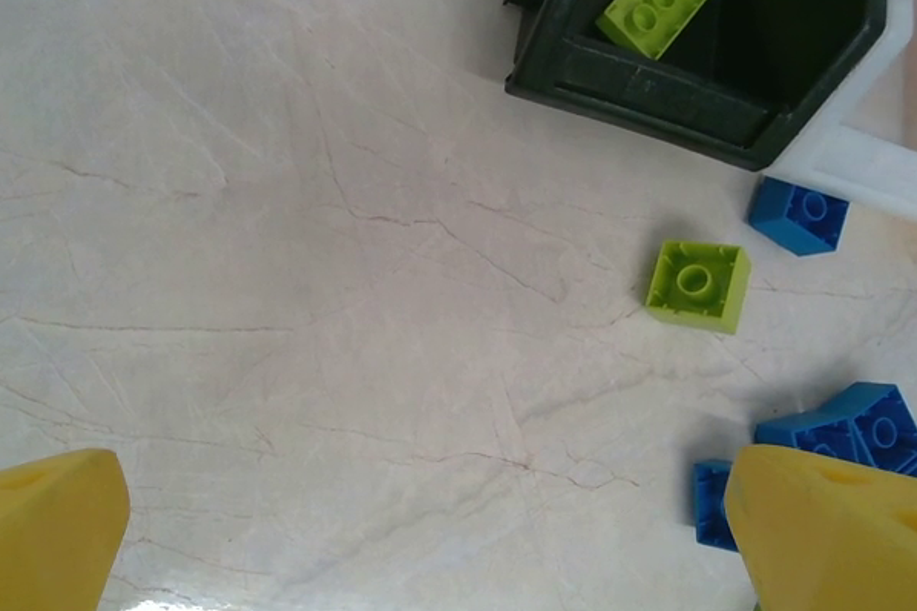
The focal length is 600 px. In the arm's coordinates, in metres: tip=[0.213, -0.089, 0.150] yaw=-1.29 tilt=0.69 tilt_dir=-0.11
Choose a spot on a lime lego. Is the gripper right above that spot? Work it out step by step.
Lime lego: pixel (698, 284)
Spot straight below the gripper: (312, 412)
Offset right in the image ≈ 0.153 m
Offset up in the image ≈ 0.048 m
Image right, in the arm's axes = (cos(yaw), sin(yaw)) = (cos(-1.29), sin(-1.29)) = (0.277, -0.961)
Image up, in the arm's axes = (-sin(yaw), cos(yaw)) = (0.961, 0.277)
Move = offset right · image right + offset up · image up = 0.153 · (0.277, -0.961) + 0.048 · (0.961, 0.277) = (0.089, -0.134) m
Target = tip + move = (0.213, -0.089) + (0.089, -0.134) = (0.302, -0.223) m
Length of the move = √(0.089² + (-0.134)²) = 0.161 m
Lined up (within 0.02 m)? 0.161 ≥ 0.02, so no
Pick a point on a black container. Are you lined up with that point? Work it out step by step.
Black container: pixel (677, 97)
Spot straight below the gripper: (312, 412)
Offset right in the image ≈ 0.130 m
Offset up in the image ≈ 0.118 m
Image right, in the arm's axes = (cos(yaw), sin(yaw)) = (cos(-1.29), sin(-1.29)) = (0.277, -0.961)
Image up, in the arm's axes = (-sin(yaw), cos(yaw)) = (0.961, 0.277)
Move = offset right · image right + offset up · image up = 0.130 · (0.277, -0.961) + 0.118 · (0.961, 0.277) = (0.149, -0.092) m
Target = tip + move = (0.213, -0.089) + (0.149, -0.092) = (0.362, -0.181) m
Length of the move = √(0.149² + (-0.092)²) = 0.175 m
Lined up (within 0.02 m)? 0.175 ≥ 0.02, so no
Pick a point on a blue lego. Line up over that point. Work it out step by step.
Blue lego: pixel (798, 215)
Spot straight below the gripper: (312, 412)
Offset right in the image ≈ 0.208 m
Offset up in the image ≈ 0.080 m
Image right, in the arm's axes = (cos(yaw), sin(yaw)) = (cos(-1.29), sin(-1.29)) = (0.277, -0.961)
Image up, in the arm's axes = (-sin(yaw), cos(yaw)) = (0.961, 0.277)
Move = offset right · image right + offset up · image up = 0.208 · (0.277, -0.961) + 0.080 · (0.961, 0.277) = (0.134, -0.178) m
Target = tip + move = (0.213, -0.089) + (0.134, -0.178) = (0.347, -0.267) m
Length of the move = √(0.134² + (-0.178)²) = 0.223 m
Already lined up (within 0.02 m)? 0.223 ≥ 0.02, so no
